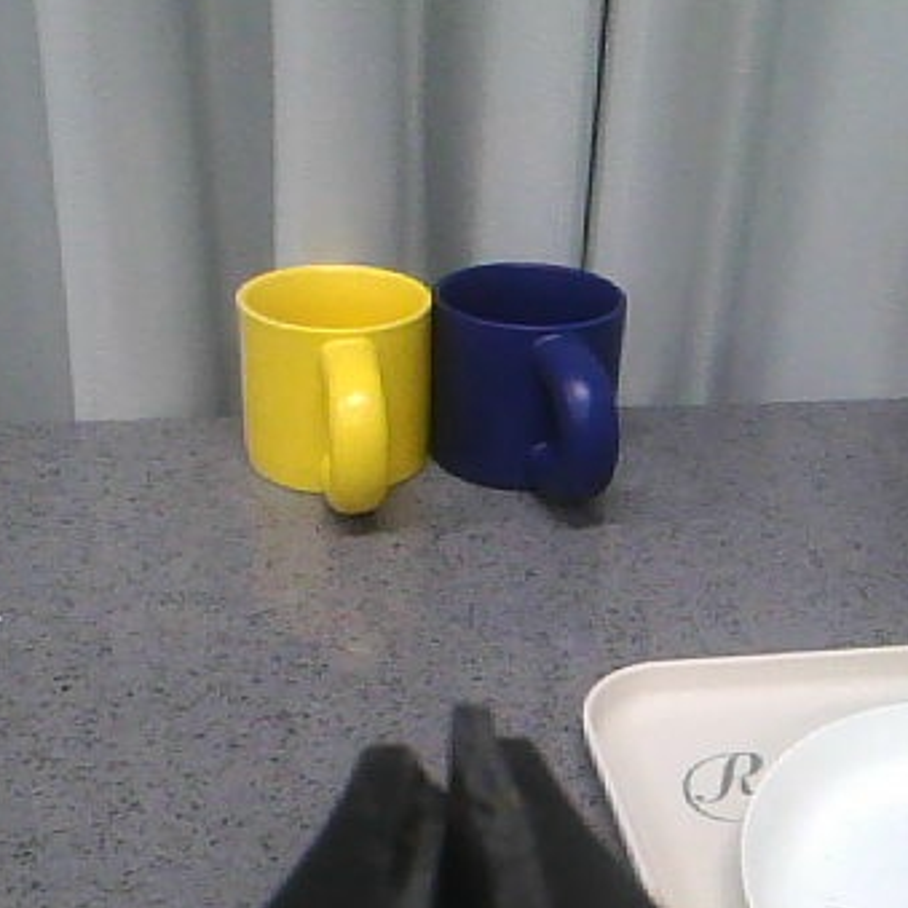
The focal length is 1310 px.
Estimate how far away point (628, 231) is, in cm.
63.7
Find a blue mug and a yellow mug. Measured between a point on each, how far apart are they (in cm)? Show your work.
Blue mug: at (526, 333), depth ~ 56.7 cm
Yellow mug: at (336, 333), depth ~ 56.2 cm
Difference across the image ~ 8.2 cm
Depth difference = 56.7 - 56.2 = 0.5 cm
Straight-line distance = sqrt(difference across the image**2 + depth difference**2) = sqrt(8.2**2 + 0.5**2) = 8.2 cm
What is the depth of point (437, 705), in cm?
46.3
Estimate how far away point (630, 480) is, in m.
0.619
